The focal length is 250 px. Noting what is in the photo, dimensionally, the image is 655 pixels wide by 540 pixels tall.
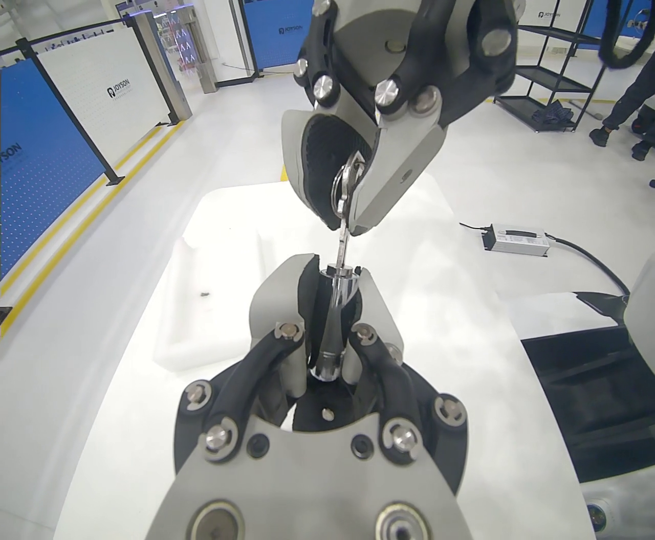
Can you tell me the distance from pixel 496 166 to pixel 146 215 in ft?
8.60

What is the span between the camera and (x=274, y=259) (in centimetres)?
47.8

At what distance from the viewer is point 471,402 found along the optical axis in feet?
0.94

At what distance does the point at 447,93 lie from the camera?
79mm

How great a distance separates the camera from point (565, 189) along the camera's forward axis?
1.47 meters

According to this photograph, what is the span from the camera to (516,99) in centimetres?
235.2

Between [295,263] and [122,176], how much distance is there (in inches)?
119.98

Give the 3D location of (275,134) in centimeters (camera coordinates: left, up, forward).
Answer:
(39.5, 144.9, 250.2)

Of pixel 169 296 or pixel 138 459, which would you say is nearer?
pixel 138 459

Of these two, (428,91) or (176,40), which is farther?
(176,40)

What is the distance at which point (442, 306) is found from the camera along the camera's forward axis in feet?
1.22

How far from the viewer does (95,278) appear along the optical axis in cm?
144.3

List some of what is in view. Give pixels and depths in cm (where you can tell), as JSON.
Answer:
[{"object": "shiny metal cylinder lock", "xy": [336, 306], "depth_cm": 10.9}, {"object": "ring", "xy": [345, 185]}]

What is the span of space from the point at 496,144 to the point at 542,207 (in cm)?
83.9

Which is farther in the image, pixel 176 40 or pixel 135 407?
pixel 176 40

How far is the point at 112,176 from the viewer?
7.400 feet

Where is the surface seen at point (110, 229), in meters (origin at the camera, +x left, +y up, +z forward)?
(1.523, 0.335, 1.771)

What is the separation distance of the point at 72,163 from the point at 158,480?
2682 millimetres
